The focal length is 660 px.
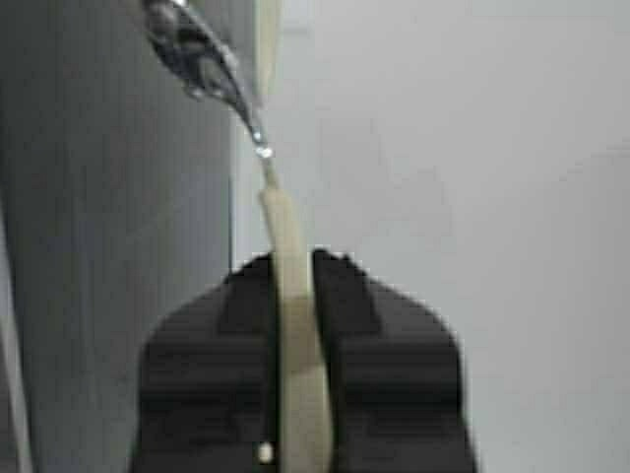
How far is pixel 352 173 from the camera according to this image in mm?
945

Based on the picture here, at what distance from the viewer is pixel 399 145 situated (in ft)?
3.065

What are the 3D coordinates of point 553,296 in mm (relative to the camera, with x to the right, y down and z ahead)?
(360, 61, 988)

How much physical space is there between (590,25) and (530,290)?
1.251 feet

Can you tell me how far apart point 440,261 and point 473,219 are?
0.081 metres

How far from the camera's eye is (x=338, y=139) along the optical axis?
3.074 feet

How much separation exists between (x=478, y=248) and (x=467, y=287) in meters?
0.063

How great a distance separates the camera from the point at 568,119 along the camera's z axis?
905 mm

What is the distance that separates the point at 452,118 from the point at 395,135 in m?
0.083

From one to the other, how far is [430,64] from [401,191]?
18.1cm

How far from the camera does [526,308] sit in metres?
0.998

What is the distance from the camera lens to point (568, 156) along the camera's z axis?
920mm

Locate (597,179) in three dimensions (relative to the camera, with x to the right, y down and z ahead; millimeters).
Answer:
(400, -109, 927)

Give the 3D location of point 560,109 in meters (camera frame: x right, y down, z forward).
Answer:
(0.338, -0.203, 0.902)

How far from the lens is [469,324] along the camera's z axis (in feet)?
3.323

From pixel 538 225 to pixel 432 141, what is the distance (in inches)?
7.92

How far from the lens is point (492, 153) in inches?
36.55

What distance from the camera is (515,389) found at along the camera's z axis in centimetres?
103.9
